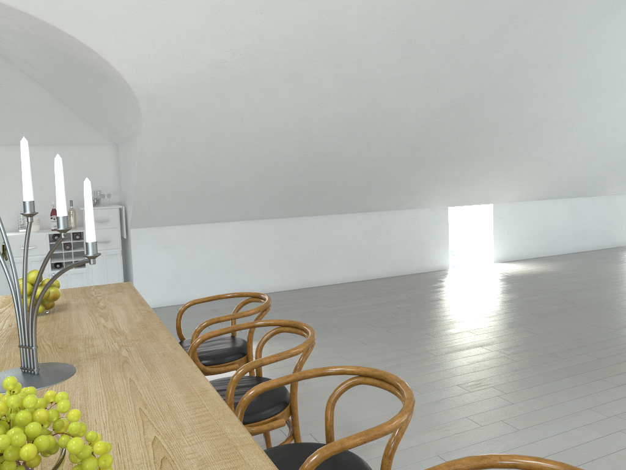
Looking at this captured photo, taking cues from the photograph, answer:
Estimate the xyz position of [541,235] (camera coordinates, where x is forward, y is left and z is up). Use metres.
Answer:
(8.64, -3.64, -0.27)

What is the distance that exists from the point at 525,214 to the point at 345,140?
413 centimetres

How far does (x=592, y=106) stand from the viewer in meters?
6.58

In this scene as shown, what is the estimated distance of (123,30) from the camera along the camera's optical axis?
3826mm

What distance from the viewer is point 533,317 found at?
16.8 ft

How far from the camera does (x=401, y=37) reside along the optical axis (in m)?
4.68

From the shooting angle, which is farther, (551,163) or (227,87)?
(551,163)

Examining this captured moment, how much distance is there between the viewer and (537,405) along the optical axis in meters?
3.21

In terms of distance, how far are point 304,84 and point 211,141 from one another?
3.37 ft

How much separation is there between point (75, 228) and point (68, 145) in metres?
1.00

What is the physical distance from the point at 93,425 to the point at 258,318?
1.58 m

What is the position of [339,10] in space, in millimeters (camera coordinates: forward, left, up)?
(4228, -208, 1626)

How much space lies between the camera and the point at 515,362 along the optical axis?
3941 millimetres

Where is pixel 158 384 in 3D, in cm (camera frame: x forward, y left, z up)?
(160, 46, -49)

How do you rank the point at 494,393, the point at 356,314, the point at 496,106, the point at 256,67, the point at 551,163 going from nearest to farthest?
the point at 494,393 < the point at 256,67 < the point at 356,314 < the point at 496,106 < the point at 551,163

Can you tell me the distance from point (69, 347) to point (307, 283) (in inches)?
197

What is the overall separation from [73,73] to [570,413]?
4.53m

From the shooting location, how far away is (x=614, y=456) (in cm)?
261

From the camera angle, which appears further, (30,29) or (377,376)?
(30,29)

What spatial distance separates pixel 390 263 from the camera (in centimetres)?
743

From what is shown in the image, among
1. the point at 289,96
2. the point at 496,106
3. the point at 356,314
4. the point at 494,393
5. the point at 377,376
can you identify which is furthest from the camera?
the point at 496,106

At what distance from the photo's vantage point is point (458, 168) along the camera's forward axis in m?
6.93
